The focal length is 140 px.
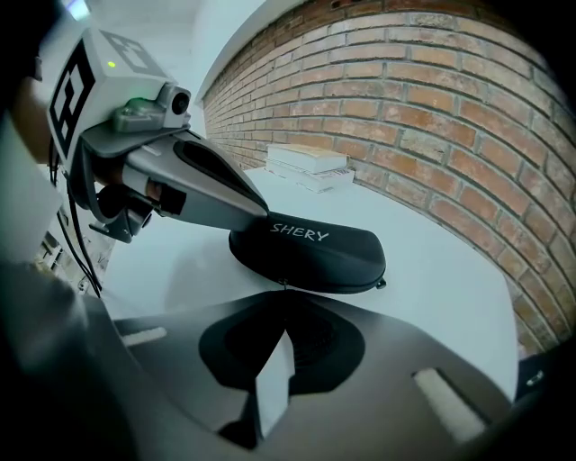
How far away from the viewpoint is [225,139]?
44.52 inches

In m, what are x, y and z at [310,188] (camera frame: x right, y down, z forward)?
(0.057, -0.093, 0.326)

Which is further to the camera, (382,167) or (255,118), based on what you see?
(255,118)

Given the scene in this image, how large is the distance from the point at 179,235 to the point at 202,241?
0.051 meters

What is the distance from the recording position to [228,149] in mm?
1146

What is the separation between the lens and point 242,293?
0.126m

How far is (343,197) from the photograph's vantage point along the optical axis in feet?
1.001

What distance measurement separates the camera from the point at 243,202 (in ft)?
0.311

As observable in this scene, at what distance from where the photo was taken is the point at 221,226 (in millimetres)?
95

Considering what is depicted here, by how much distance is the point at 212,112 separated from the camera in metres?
1.199

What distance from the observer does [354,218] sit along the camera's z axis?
23.9cm

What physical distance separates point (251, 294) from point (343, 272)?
9.1 centimetres

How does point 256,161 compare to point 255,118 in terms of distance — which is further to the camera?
point 256,161

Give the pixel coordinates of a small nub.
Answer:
[381,283]

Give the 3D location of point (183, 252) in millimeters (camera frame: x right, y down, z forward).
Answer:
(-146, 36, 161)

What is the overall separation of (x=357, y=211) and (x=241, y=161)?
1.025 metres

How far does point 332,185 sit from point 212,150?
11.75 inches

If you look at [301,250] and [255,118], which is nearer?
[301,250]
